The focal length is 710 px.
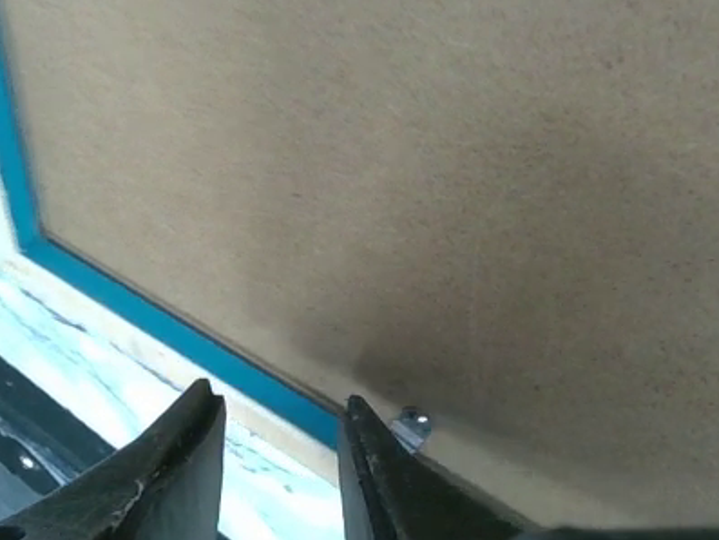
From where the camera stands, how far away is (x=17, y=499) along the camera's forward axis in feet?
1.398

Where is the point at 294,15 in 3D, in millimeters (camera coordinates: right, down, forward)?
(-11, -41, 117)

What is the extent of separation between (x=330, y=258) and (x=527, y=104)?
55 mm

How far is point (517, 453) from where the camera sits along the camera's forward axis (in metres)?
0.150

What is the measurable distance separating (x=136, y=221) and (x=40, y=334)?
11.3cm

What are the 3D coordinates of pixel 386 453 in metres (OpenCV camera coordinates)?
(0.004, 0.027, 0.103)

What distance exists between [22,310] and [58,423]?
0.075 metres

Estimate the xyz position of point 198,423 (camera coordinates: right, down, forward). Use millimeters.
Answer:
(-28, 27, 122)

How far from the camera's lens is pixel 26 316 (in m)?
0.256

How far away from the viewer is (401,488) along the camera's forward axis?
0.090 metres

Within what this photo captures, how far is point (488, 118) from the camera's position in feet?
0.359

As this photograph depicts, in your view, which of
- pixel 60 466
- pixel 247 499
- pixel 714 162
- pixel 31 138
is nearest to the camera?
pixel 714 162

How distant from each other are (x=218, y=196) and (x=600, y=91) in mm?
83

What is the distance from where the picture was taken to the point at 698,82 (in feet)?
0.301

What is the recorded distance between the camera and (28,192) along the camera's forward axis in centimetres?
19.2

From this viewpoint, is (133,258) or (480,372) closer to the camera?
(480,372)

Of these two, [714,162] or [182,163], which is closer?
[714,162]

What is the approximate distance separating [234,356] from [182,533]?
77 millimetres

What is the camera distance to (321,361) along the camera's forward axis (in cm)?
16.6

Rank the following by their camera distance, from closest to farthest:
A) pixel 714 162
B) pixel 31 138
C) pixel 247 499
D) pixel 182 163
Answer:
pixel 714 162 < pixel 182 163 < pixel 31 138 < pixel 247 499

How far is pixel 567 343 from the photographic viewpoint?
128 millimetres

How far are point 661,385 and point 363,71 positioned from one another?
0.072m
